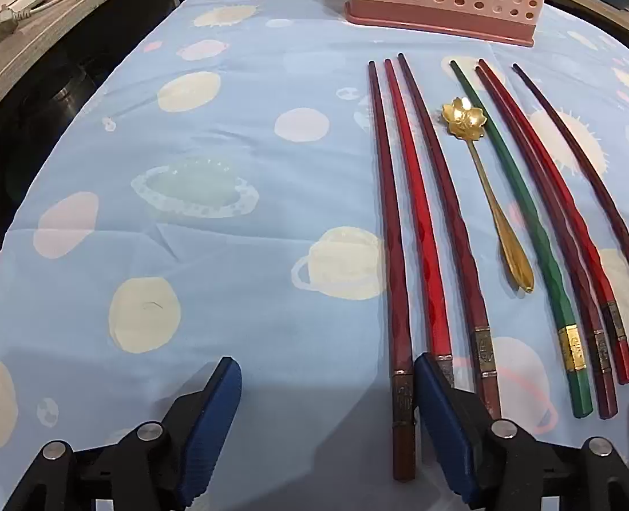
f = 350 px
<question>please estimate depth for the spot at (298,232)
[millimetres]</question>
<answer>151 mm</answer>
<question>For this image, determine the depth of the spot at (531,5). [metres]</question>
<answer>0.216 m</answer>
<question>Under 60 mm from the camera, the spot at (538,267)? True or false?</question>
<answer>false</answer>
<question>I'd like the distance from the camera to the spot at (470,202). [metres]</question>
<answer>0.156 m</answer>
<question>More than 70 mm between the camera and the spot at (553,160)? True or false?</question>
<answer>true</answer>
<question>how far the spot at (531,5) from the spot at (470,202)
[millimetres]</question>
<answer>250 mm</answer>
